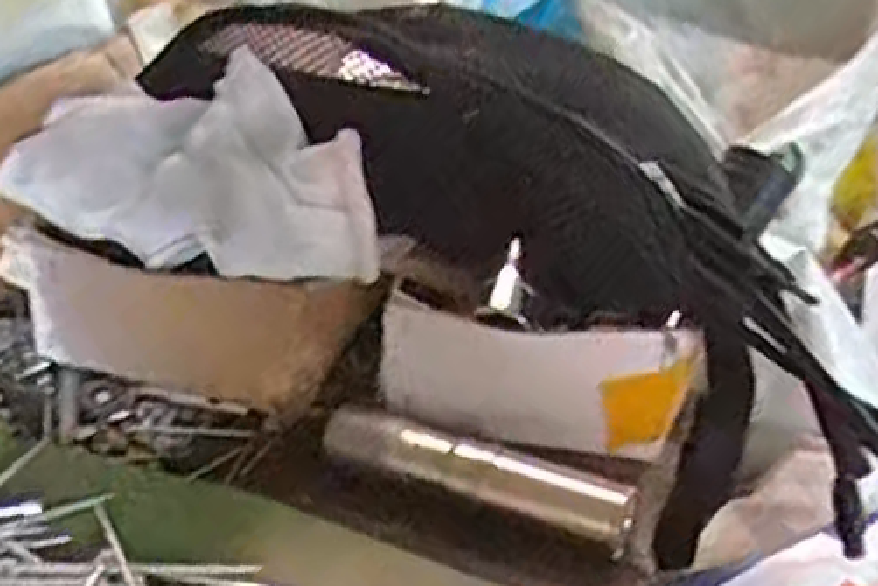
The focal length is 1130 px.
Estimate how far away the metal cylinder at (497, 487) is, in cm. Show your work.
Endpoints: (326, 423), (632, 524)
Real span: about 12.6 cm
Span in pixels = sqrt((632 - 326)^2 + (524 - 423)^2) = 322 px
Distance from the camera = focal length * real span / span in pixels = 1130 * 12.6 / 322 = 44.2 cm
